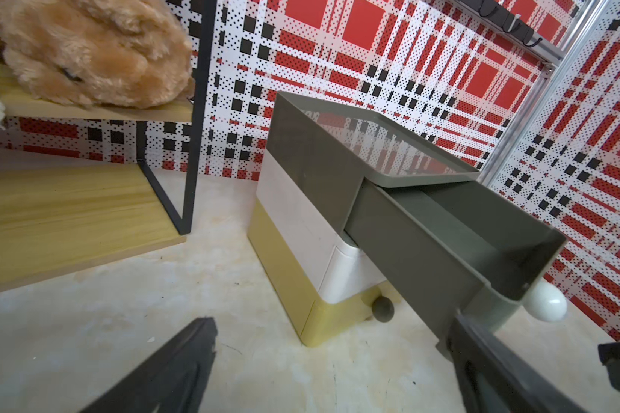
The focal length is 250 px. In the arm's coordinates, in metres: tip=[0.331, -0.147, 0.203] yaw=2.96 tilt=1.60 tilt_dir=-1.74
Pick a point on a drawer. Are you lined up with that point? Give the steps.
Drawer: at (416, 244)
Going straight down, the gripper lands: below the picture
Error right in the picture ≈ 0.064 m
Error up in the picture ≈ 0.081 m
Picture right, in the arm's axes = (cos(yaw), sin(yaw)) = (cos(2.96), sin(2.96)) = (-0.984, 0.181)
Picture up, in the arm's axes = (-sin(yaw), cos(yaw)) = (-0.181, -0.984)
Move = error right × picture right + error up × picture up = 0.064 × (-0.984, 0.181) + 0.081 × (-0.181, -0.984) = (-0.078, -0.068) m
Target = tip + move = (0.331, -0.147) + (-0.078, -0.068) = (0.253, -0.215) m
Length of the move = √((-0.078)² + (-0.068)²) = 0.103 m
Lined up (within 0.02 m)? 0.103 ≥ 0.02, so no
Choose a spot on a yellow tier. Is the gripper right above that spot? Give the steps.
Yellow tier: at (279, 256)
Going straight down, the gripper lands: below the picture
Error right in the picture ≈ -0.024 m
Error up in the picture ≈ 0.193 m
Picture right, in the arm's axes = (cos(yaw), sin(yaw)) = (cos(2.96), sin(2.96)) = (-0.984, 0.181)
Picture up, in the arm's axes = (-sin(yaw), cos(yaw)) = (-0.181, -0.984)
Move = error right × picture right + error up × picture up = -0.024 × (-0.984, 0.181) + 0.193 × (-0.181, -0.984) = (-0.011, -0.194) m
Target = tip + move = (0.331, -0.147) + (-0.011, -0.194) = (0.320, -0.341) m
Length of the move = √((-0.011)² + (-0.194)²) = 0.194 m
Lined up (within 0.02 m)? 0.194 ≥ 0.02, so no
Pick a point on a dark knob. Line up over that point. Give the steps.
Dark knob: at (382, 309)
Going straight down, the gripper lands: below the picture
Error right in the picture ≈ 0.118 m
Error up in the picture ≈ 0.163 m
Picture right, in the arm's axes = (cos(yaw), sin(yaw)) = (cos(2.96), sin(2.96)) = (-0.984, 0.181)
Picture up, in the arm's axes = (-sin(yaw), cos(yaw)) = (-0.181, -0.984)
Move = error right × picture right + error up × picture up = 0.118 × (-0.984, 0.181) + 0.163 × (-0.181, -0.984) = (-0.146, -0.139) m
Target = tip + move = (0.331, -0.147) + (-0.146, -0.139) = (0.185, -0.286) m
Length of the move = √((-0.146)² + (-0.139)²) = 0.202 m
Lined up already (within 0.02 m)? 0.202 ≥ 0.02, so no
